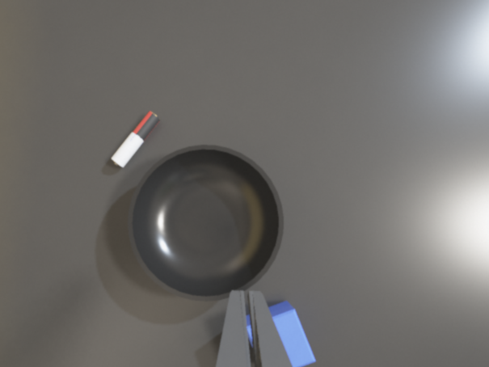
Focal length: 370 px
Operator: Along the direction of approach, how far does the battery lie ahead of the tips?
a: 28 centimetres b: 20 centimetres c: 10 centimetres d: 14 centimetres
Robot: d
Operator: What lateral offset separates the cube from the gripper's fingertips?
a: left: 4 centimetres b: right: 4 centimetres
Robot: b
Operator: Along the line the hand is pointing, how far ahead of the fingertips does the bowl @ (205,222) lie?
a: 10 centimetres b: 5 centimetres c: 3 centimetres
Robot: a
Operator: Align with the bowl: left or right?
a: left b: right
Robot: a
